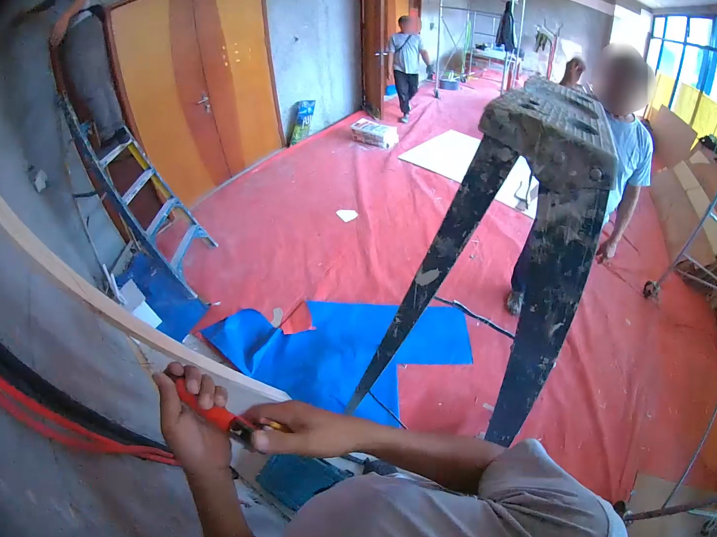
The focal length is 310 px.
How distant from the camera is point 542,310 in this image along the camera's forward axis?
0.346m

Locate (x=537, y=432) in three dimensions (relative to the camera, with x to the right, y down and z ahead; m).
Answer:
(0.921, 0.865, 1.225)

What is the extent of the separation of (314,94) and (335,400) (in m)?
3.452

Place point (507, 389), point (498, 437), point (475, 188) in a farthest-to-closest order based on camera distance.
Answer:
1. point (498, 437)
2. point (507, 389)
3. point (475, 188)

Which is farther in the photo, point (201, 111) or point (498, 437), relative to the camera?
point (201, 111)

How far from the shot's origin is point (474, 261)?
2062mm

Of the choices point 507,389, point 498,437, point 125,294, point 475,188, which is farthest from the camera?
point 125,294

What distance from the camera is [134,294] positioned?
5.803 feet

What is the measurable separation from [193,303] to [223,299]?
9.91 inches

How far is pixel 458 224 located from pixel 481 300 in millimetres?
1669

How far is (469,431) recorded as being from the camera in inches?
50.61

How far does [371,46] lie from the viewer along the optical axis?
3.272 metres

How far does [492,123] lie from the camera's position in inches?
9.78

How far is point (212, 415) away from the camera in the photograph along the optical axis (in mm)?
288

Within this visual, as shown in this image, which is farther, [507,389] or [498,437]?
[498,437]

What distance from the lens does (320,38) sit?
299.3 centimetres

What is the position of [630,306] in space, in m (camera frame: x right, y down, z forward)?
(2.120, 0.290, 1.668)

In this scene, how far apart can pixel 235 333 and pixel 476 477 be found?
65.74 inches

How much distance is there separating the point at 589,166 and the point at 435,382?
1498mm

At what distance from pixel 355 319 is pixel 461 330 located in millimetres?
636

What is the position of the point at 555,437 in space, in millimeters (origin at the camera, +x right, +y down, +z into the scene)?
(1034, 911, 1195)

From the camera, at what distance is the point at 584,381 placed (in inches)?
53.41

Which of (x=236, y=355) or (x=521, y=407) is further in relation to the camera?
(x=236, y=355)
